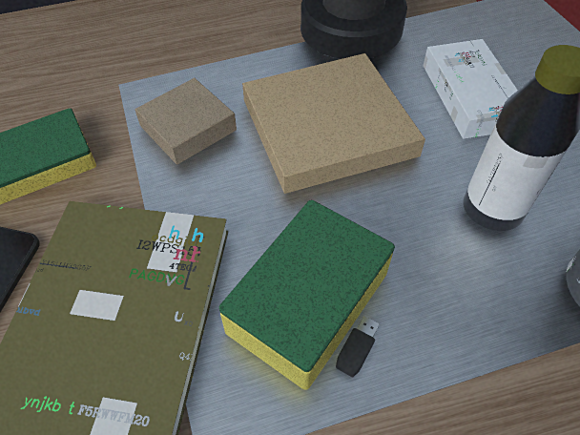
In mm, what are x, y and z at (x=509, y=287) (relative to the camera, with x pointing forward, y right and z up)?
(395, 160, -51)

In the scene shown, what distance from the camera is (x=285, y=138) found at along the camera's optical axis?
451mm

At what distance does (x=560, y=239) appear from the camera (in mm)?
419

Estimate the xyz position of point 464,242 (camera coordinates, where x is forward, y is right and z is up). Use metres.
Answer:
(0.417, 0.135, -0.019)

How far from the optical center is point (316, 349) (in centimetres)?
32.4

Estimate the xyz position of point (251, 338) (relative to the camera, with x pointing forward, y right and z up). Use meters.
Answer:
(0.339, -0.025, -0.078)

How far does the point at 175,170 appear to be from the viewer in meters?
0.46

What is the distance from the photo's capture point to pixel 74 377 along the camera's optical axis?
335 mm

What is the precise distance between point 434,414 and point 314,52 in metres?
0.37

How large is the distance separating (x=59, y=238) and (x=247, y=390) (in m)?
0.19

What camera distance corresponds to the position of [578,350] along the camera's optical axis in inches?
14.53

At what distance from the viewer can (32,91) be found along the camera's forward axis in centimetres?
52.7

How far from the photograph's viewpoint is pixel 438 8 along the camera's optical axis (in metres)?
0.60

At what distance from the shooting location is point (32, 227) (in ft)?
1.40

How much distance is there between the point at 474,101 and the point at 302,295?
25.5 cm

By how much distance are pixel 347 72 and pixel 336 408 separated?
0.31 m
